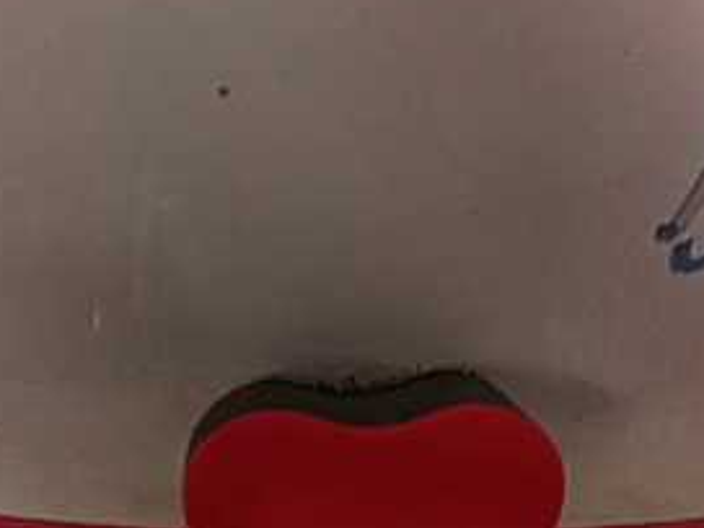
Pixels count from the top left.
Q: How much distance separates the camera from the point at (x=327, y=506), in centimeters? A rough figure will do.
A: 8 cm
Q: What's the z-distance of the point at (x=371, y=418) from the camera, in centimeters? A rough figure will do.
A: 8 cm
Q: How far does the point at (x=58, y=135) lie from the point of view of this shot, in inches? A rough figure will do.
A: 3 in
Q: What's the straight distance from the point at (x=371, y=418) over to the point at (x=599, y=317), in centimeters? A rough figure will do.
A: 3 cm
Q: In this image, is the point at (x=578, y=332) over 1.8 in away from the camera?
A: Yes
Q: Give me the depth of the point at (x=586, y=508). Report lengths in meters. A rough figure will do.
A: 0.13 m
